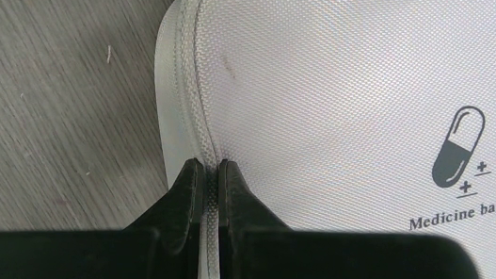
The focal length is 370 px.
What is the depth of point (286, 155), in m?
0.155
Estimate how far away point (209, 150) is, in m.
0.138
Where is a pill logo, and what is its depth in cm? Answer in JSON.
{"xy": [468, 124], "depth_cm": 17.7}
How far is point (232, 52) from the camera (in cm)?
13.5
